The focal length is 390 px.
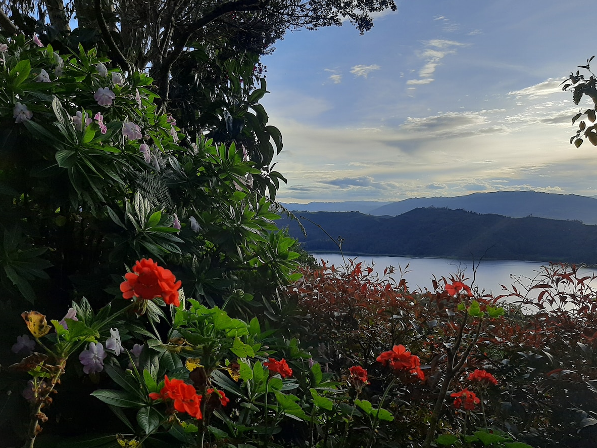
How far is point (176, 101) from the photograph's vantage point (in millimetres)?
4570

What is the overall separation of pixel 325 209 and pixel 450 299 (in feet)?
17.3

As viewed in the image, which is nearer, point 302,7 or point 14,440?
point 14,440

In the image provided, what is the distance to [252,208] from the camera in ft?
6.91

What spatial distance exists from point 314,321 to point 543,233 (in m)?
5.43

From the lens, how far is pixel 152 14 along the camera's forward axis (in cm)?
388

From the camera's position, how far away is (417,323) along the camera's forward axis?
6.32ft

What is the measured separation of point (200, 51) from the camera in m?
4.67

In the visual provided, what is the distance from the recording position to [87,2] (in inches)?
160

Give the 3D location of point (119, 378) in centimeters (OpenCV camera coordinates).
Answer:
(-46, 40, 99)

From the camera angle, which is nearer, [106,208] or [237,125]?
[106,208]

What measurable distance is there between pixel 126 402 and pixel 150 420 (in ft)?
0.25

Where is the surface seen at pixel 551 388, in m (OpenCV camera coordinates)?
(1.03, 0.67, 1.59)

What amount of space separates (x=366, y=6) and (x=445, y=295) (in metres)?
4.33

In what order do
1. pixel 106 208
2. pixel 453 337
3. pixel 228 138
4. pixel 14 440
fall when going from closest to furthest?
pixel 14 440 < pixel 106 208 < pixel 453 337 < pixel 228 138

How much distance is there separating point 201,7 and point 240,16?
67 centimetres

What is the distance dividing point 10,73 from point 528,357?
222 centimetres

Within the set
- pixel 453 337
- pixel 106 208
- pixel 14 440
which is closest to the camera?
pixel 14 440

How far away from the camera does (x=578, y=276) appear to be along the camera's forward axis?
6.46ft

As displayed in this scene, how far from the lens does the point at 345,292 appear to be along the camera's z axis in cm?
225

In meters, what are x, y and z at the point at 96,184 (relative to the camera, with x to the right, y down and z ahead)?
(-0.71, -0.14, 1.36)

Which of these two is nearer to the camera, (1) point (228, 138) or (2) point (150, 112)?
(2) point (150, 112)

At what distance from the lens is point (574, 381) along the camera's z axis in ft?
4.77
